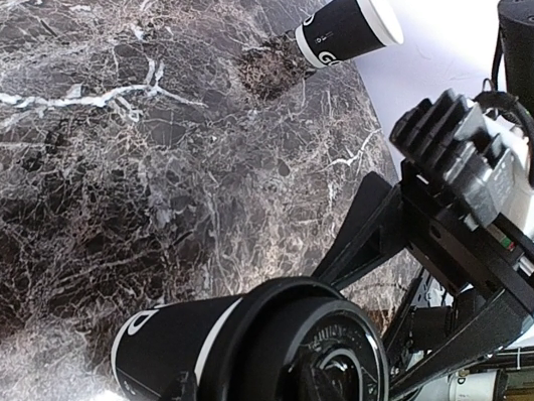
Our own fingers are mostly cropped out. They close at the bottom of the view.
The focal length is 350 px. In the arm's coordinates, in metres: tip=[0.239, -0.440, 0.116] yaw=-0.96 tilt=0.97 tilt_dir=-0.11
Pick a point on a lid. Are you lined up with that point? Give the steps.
Lid: pixel (270, 364)
Spot straight below the gripper: (249, 386)
Gap right in the image ≈ 0.000 m
Gap up in the image ≈ 0.009 m
Image right, in the arm's axes = (cos(yaw), sin(yaw)) = (cos(-0.96), sin(-0.96)) = (0.574, -0.819)
Image up, in the arm's axes = (-sin(yaw), cos(yaw)) = (0.819, 0.574)
Move = gap right * image right + gap up * image up = 0.000 * (0.574, -0.819) + 0.009 * (0.819, 0.574) = (0.007, 0.005) m
Goal = tip + move = (0.239, -0.440) + (0.007, 0.005) = (0.246, -0.435) m
Distance to move = sqrt(0.007^2 + 0.005^2) = 0.009 m
Lined up (within 0.02 m)? 0.009 < 0.02, so yes
